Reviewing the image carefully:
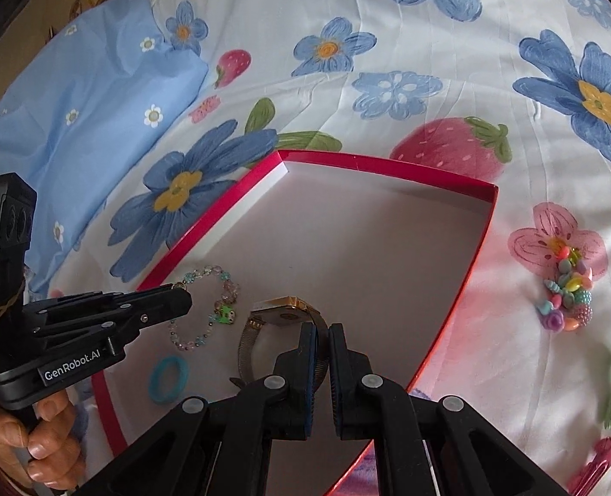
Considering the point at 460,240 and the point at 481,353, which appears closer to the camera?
the point at 481,353

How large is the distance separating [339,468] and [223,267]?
0.171 m

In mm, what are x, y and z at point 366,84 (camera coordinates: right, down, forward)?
(75, -211, 287)

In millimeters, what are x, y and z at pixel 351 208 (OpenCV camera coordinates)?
(35, -30, 201)

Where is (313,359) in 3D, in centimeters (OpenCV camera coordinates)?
(0.3, 4.1, 9.1)

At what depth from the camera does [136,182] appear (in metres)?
0.401

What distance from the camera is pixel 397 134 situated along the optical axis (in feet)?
0.808

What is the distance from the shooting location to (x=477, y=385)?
0.095m

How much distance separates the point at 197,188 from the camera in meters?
0.306

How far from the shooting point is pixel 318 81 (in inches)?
12.83

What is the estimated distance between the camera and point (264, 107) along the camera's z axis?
14.16 inches

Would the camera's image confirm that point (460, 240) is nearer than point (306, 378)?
No

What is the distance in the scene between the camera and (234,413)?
0.195ft

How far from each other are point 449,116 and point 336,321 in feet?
0.776

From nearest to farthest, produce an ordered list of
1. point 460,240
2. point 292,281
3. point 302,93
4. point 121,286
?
point 460,240 < point 292,281 < point 121,286 < point 302,93

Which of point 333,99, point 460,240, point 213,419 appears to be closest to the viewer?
point 213,419

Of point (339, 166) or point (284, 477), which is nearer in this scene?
point (284, 477)

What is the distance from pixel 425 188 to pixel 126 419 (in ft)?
0.970

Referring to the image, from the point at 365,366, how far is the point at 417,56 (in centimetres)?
39.3

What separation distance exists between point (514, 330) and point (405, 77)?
30.3 cm

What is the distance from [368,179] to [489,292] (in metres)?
0.128

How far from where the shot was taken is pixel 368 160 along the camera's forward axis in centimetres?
19.7

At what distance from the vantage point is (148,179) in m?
0.384
